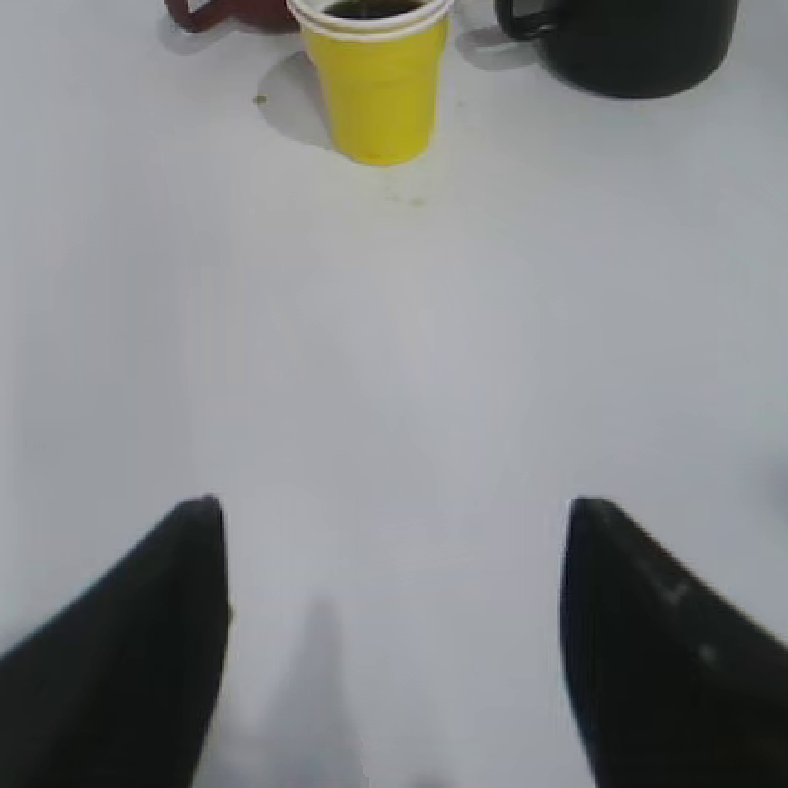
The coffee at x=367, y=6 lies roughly 0.323 meters from the fingertips.
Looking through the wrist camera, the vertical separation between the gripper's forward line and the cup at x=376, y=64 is 0.046 meters up.
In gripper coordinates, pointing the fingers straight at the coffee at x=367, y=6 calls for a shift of 0.006 meters to the left and 0.066 meters up.
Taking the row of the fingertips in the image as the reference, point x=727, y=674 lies below it.
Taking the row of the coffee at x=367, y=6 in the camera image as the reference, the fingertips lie below it.
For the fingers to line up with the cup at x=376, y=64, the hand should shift 0.002 meters to the left.
